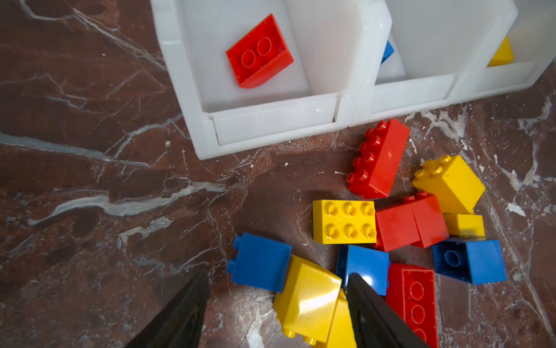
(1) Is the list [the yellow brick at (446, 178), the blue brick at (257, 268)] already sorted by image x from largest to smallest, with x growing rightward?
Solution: yes
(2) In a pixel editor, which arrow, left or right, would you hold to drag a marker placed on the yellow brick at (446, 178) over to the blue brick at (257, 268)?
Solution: left
